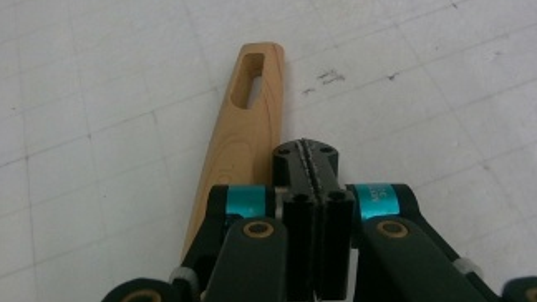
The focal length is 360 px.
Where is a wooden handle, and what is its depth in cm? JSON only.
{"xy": [244, 141], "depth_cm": 9.5}
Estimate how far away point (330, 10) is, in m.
0.138
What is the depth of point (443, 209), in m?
0.105
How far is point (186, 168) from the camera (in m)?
0.120
